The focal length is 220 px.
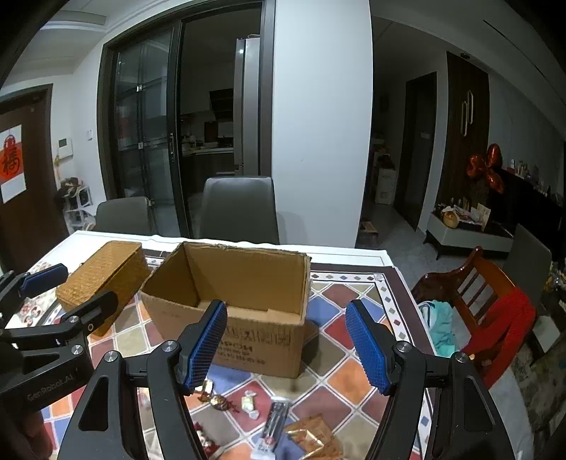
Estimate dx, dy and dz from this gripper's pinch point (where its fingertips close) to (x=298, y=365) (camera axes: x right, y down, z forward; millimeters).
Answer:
(16, 136, 146)

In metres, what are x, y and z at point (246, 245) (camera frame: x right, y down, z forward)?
(-0.123, 0.004, 0.659)

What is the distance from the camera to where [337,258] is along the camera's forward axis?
61.6 centimetres

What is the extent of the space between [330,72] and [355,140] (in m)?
0.456

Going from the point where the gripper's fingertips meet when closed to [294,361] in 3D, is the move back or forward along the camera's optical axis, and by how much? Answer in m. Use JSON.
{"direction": "forward", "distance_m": 0.135}

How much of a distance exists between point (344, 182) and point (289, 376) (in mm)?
1225

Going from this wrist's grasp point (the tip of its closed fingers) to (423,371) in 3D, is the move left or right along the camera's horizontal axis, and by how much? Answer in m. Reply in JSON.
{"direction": "right", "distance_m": 0.044}

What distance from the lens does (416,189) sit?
251.9 cm

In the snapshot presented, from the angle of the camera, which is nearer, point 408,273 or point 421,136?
point 408,273

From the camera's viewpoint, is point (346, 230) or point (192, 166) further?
point (192, 166)

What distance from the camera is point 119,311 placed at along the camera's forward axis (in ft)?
1.244

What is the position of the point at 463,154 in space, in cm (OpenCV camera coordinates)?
(191.1, -96.8, 162.5)

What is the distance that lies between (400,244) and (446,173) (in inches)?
38.55

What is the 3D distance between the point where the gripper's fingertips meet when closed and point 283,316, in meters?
0.297

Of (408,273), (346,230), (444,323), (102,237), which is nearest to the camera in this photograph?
(444,323)

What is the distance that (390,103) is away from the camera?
284.4 centimetres

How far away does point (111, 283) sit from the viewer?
0.361 meters

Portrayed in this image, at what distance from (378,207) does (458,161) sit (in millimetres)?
1576

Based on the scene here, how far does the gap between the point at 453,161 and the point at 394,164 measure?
1.413 metres

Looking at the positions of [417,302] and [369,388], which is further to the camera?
[417,302]

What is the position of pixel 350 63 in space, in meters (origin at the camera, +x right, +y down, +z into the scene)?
(0.374, -1.060, 0.913)

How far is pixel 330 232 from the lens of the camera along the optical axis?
1491mm

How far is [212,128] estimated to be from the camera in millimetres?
3261

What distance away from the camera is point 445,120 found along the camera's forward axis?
61.97 inches

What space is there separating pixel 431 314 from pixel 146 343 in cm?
79.3

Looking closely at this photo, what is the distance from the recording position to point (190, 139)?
3.257 meters

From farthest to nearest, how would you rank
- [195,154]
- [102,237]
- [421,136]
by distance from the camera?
[195,154]
[421,136]
[102,237]
